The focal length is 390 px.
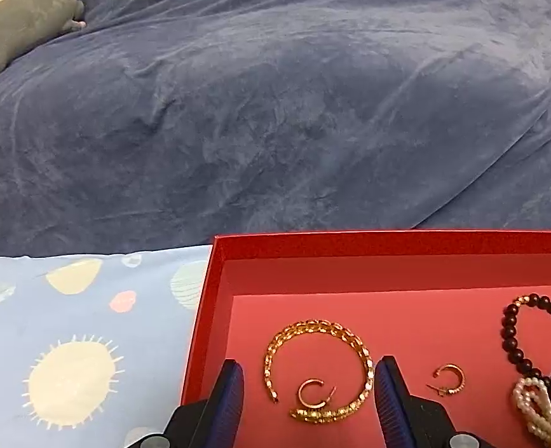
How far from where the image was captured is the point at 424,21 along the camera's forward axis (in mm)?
686

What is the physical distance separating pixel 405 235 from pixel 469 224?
522mm

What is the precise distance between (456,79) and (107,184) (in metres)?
0.645

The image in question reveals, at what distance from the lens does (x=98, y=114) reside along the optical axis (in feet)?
2.092

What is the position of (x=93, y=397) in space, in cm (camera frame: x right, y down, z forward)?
(-10.5, 9.3, 18.9)

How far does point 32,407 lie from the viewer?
0.183 metres

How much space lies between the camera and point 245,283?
0.742ft

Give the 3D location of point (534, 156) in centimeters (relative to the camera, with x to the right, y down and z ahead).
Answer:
(45.0, -13.4, 58.2)

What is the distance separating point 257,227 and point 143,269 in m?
0.454

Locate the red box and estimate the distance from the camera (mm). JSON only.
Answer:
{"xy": [206, 329], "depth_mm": 179}

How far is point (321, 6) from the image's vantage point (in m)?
0.765

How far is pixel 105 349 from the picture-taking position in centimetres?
21.3

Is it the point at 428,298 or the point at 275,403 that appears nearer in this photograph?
the point at 275,403

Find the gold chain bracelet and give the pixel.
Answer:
(318, 370)

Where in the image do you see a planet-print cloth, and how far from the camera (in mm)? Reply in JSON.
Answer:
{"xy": [9, 348], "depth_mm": 213}

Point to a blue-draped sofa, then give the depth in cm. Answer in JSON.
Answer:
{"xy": [308, 68], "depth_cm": 58.9}

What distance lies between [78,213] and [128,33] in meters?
0.403

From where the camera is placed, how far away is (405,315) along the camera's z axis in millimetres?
214

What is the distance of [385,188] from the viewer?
2.096ft

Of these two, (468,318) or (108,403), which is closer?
(108,403)

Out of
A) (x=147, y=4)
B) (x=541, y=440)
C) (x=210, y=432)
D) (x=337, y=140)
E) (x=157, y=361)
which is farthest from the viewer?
(x=147, y=4)
